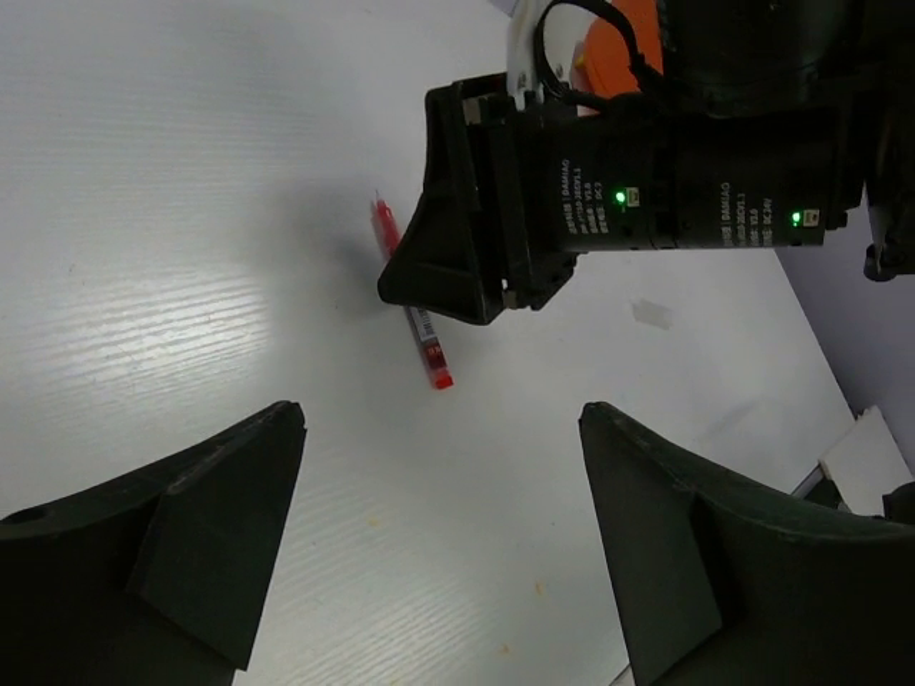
axial distance tip to the red pen: 12 cm.
required lateral move for the red pen: Left.
